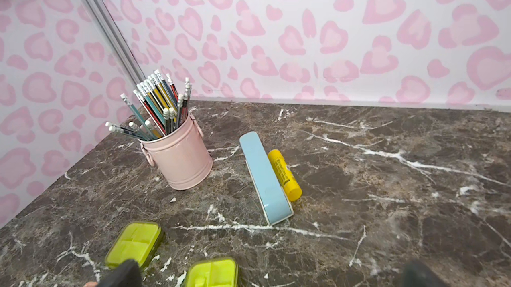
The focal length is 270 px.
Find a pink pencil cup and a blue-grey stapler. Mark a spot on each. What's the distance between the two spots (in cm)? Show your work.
Pink pencil cup: pixel (176, 152), depth: about 45.8 cm
Blue-grey stapler: pixel (278, 211), depth: about 37.3 cm
Gap across the image: about 18.2 cm
Depth gap = 45.8 - 37.3 = 8.5 cm
Distance = sqrt(gap across the image^2 + depth gap^2) = sqrt(18.2^2 + 8.5^2) = 20.1 cm
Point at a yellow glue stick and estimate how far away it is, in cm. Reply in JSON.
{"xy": [291, 187], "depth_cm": 40.9}
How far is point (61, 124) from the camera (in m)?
0.715
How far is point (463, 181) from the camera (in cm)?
37.0
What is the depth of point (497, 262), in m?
0.290
